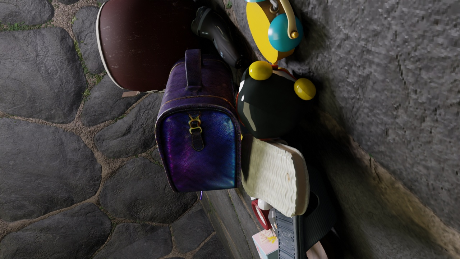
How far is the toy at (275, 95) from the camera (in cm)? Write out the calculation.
Edges: (286, 69), (255, 137)
Physical span ≈ 10.5 cm
Span in the image = √((286 - 255)² + (137 - 69)²) = 75 px
Focal length ≈ 330 px
Distance from the camera = focal length × physical span / span in the image = 330 × 10.5 / 75 = 46.2 cm
